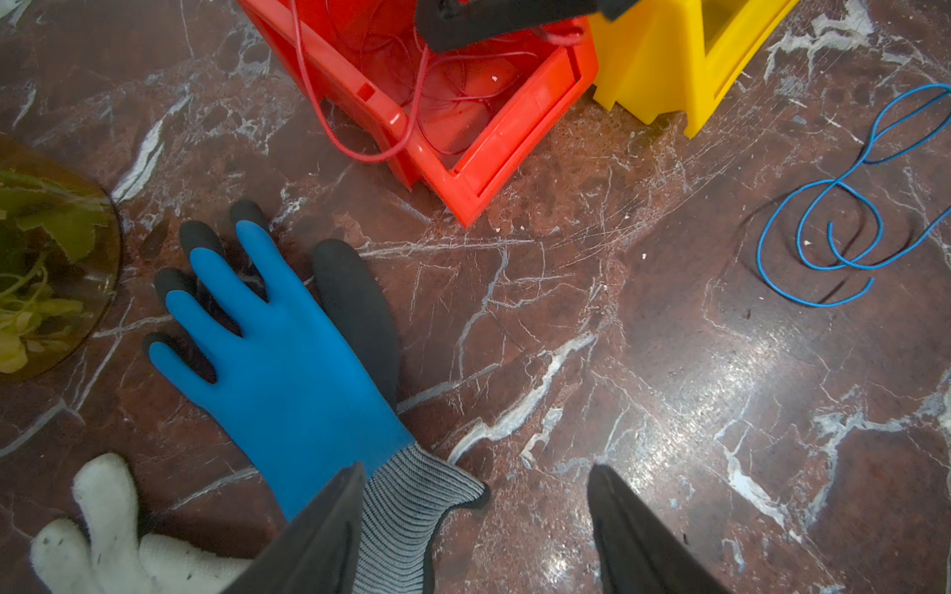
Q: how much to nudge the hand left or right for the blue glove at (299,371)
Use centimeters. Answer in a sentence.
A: It's 9.2 cm left.
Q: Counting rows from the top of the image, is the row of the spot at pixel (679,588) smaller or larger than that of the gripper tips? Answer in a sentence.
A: The row number is larger for the spot at pixel (679,588).
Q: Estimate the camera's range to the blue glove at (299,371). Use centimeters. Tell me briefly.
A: Close to 17.6 cm.
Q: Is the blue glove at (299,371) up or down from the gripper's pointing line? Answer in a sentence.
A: You'd move down.
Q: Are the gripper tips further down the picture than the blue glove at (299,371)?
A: Yes.
